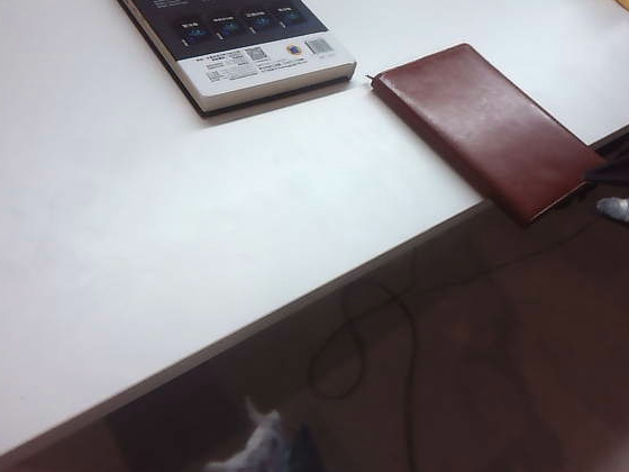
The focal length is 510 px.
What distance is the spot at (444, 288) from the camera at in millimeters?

1360 mm.

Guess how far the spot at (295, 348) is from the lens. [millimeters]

1175 mm.

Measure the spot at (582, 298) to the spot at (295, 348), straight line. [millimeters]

846 mm.

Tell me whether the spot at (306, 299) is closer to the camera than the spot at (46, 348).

No.

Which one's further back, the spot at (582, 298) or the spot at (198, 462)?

The spot at (582, 298).

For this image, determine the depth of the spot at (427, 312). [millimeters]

1302 mm.

